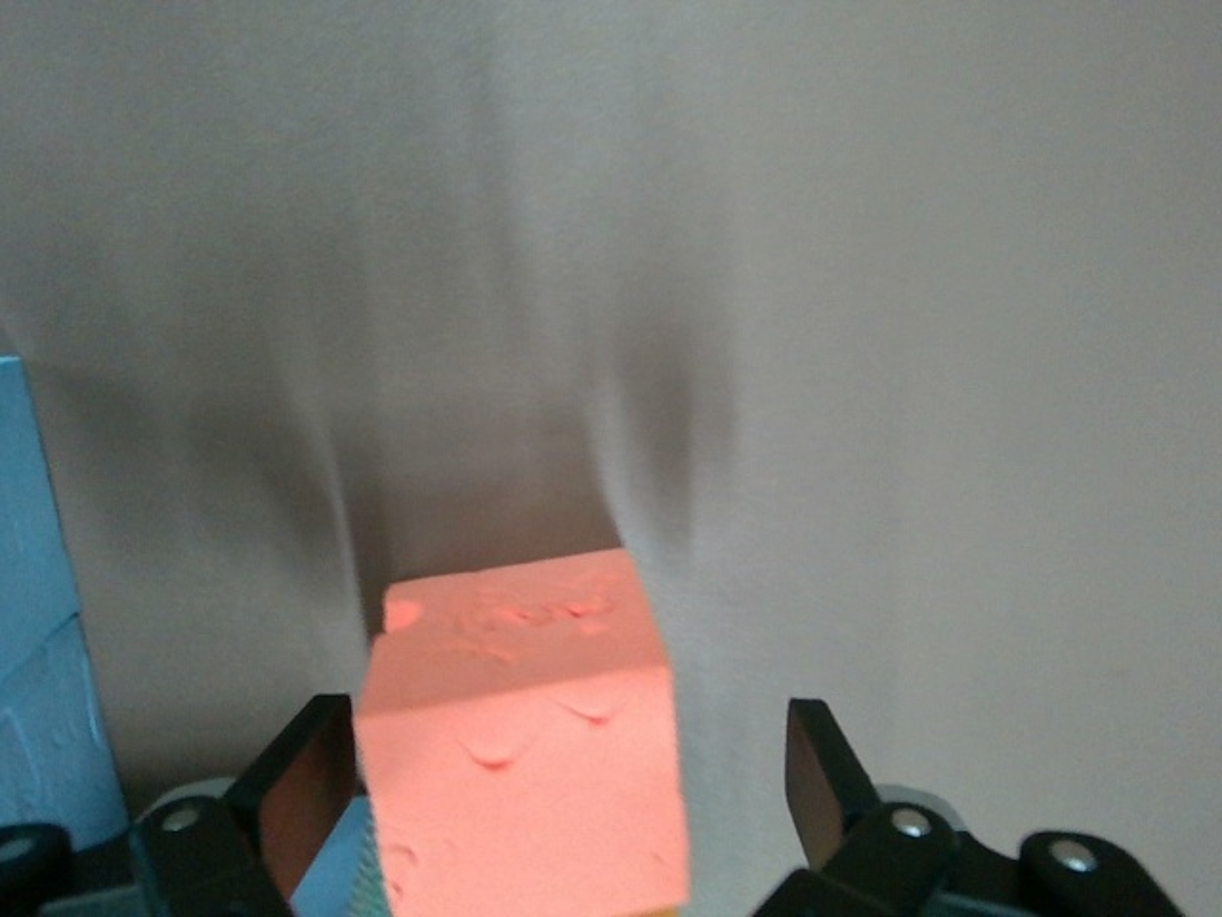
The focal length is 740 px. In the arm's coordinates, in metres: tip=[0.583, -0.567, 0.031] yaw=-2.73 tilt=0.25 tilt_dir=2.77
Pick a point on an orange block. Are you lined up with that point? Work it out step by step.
Orange block: pixel (516, 715)
Going straight down, the gripper lands at: (570, 746)
Gap right in the image: about -0.011 m
Gap up in the image: about 0.024 m
Image right, in the arm's axes = (cos(yaw), sin(yaw)) = (cos(-2.73), sin(-2.73)) = (-0.916, -0.400)
Image up, in the arm's axes = (-sin(yaw), cos(yaw)) = (0.400, -0.916)
Move = gap right * image right + gap up * image up = -0.011 * (-0.916, -0.400) + 0.024 * (0.400, -0.916) = (0.020, -0.018) m
New position = tip + move = (0.583, -0.567) + (0.020, -0.018) = (0.603, -0.585) m
Distance to move = sqrt(0.020^2 + (-0.018)^2) = 0.027 m
Lined up (within 0.02 m)? 0.027 >= 0.02, so no
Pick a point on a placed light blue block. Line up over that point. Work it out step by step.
Placed light blue block: pixel (58, 765)
Going straight down, the gripper lands at: (570, 746)
Gap right in the image: about -0.117 m
Gap up in the image: about -0.005 m
Image right, in the arm's axes = (cos(yaw), sin(yaw)) = (cos(-2.73), sin(-2.73)) = (-0.916, -0.400)
Image up, in the arm's axes = (-sin(yaw), cos(yaw)) = (0.400, -0.916)
Move = gap right * image right + gap up * image up = -0.117 * (-0.916, -0.400) + (-0.005) * (0.400, -0.916) = (0.105, 0.051) m
New position = tip + move = (0.583, -0.567) + (0.105, 0.051) = (0.688, -0.516) m
Distance to move = sqrt(0.105^2 + 0.051^2) = 0.117 m
Lined up before the move (within 0.02 m)? 0.117 >= 0.02, so no
